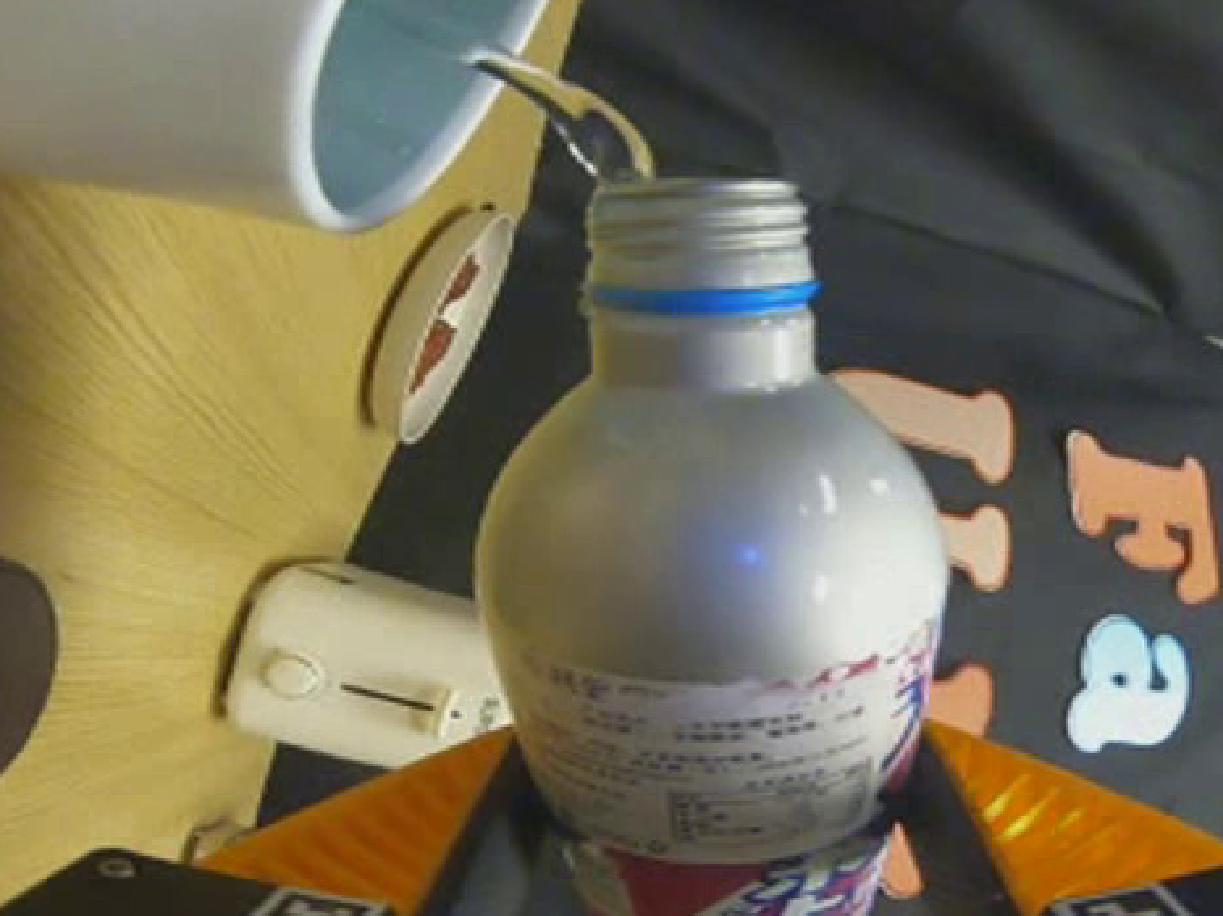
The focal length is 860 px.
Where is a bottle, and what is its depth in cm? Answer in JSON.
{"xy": [707, 531], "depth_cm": 9.3}
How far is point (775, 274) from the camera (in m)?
0.098
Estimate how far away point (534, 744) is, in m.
0.113
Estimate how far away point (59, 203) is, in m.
0.135
